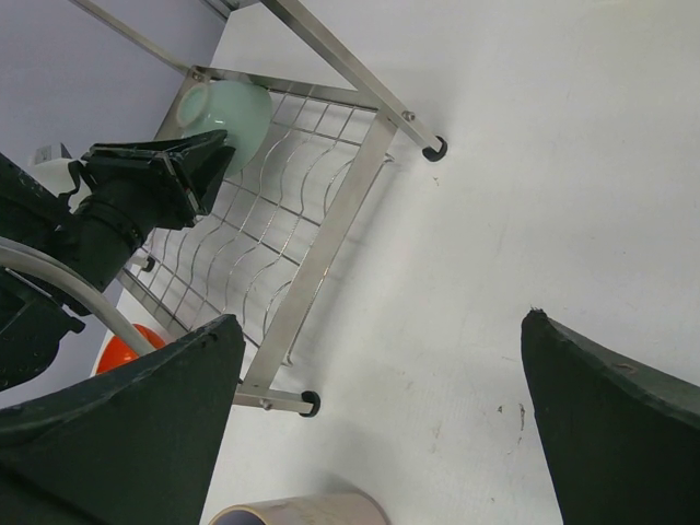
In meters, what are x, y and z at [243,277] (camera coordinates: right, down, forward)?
(-0.118, 0.015, 0.528)

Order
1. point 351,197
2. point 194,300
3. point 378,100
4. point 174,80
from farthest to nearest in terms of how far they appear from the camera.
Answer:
point 174,80, point 194,300, point 351,197, point 378,100

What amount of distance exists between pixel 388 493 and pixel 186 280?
1.125 feet

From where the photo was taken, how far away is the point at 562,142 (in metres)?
0.364

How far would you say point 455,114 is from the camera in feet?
1.438

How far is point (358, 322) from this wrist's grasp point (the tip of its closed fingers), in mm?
291

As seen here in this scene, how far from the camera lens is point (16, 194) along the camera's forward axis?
35.0 centimetres

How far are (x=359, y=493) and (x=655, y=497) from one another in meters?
0.350

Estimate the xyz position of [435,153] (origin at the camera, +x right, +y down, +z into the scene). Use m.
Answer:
(0.079, -0.101, 0.432)

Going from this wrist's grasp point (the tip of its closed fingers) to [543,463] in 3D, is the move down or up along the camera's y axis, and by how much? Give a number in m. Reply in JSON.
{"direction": "down", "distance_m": 0.117}

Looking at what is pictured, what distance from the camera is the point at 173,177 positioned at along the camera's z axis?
1.421ft

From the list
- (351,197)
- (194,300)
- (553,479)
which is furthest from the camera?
(194,300)

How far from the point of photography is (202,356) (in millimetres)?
119

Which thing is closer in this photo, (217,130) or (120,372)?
(120,372)

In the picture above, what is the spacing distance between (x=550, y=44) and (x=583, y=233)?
0.593 feet

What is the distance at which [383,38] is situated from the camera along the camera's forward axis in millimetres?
535

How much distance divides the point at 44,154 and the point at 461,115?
371 mm

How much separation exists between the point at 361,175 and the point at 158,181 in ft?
0.596

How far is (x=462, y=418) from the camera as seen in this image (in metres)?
0.350

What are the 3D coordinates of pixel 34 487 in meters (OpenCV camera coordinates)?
(-0.041, 0.029, 0.064)

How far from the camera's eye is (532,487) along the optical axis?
0.998 feet

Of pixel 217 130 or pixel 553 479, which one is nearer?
pixel 553 479

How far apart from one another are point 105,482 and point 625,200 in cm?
34.7

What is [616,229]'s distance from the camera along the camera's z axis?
0.319m

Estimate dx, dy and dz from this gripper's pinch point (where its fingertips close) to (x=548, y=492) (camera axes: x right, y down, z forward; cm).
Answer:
(12.1, 13.4, 14.8)

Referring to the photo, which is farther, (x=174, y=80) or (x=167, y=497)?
(x=174, y=80)

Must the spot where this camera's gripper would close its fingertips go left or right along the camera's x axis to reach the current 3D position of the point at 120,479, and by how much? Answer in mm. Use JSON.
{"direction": "left", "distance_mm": 47}
